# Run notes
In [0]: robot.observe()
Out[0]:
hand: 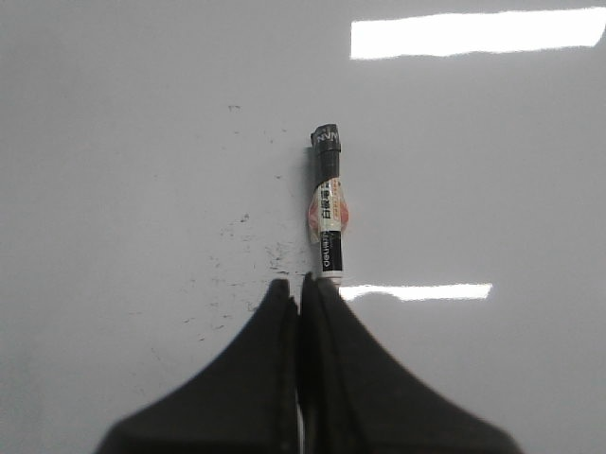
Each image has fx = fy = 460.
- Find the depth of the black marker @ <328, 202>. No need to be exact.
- 0.33 m.
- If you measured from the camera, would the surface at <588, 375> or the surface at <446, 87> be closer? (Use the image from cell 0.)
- The surface at <588, 375>.
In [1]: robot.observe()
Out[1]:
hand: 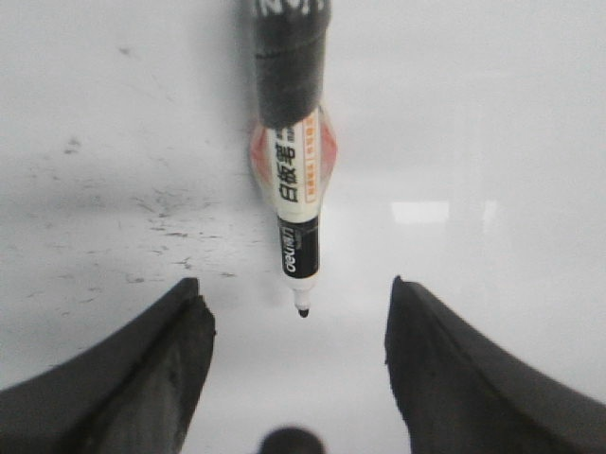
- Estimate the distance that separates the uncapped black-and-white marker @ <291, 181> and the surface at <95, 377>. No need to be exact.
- 0.09 m.
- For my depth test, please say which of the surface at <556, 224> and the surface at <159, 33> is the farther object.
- The surface at <556, 224>.
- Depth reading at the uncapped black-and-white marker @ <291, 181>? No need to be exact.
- 0.15 m.
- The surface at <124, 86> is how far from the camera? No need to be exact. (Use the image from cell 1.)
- 0.15 m.
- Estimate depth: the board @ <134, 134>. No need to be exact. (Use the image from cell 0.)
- 0.37 m.
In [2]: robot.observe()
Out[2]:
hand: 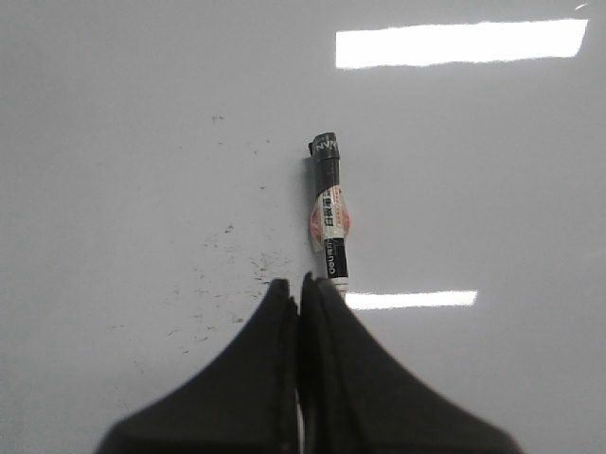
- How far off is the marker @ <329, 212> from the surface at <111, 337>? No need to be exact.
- 0.18 m.
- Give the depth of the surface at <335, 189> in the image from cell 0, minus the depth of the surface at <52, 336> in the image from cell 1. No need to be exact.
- 0.11 m.
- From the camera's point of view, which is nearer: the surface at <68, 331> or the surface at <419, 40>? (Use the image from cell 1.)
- The surface at <419, 40>.
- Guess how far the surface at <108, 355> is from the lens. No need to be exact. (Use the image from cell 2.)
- 0.33 m.
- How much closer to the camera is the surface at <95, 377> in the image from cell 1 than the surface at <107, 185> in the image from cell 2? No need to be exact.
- 0.28 m.
